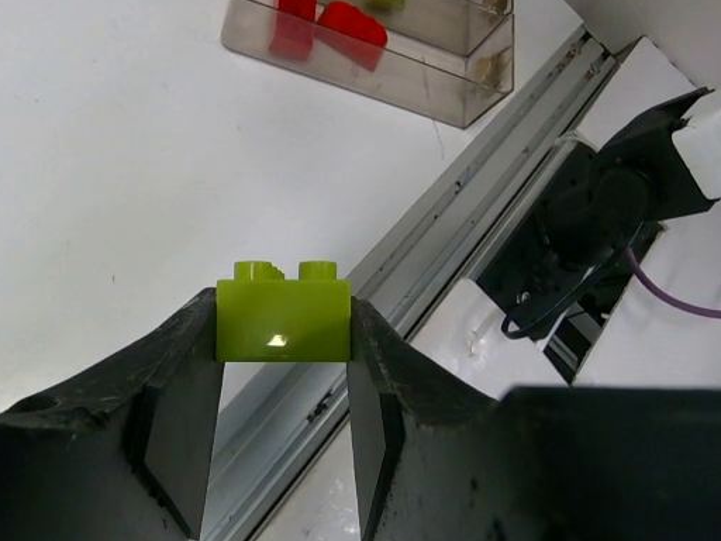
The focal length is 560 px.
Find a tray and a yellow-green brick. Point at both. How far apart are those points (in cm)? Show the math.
Tray: pixel (462, 99), depth ~ 45.6 cm
Yellow-green brick: pixel (282, 310), depth ~ 12.8 cm
Offset in the image plane ~ 19.0 cm
Depth offset = 45.6 - 12.8 = 32.8 cm
Distance = sqrt(offset in the image plane**2 + depth offset**2) = sqrt(19.0**2 + 32.8**2) = 37.9 cm
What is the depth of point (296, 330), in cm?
12.8
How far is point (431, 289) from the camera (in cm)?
44.2
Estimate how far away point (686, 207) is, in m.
0.344
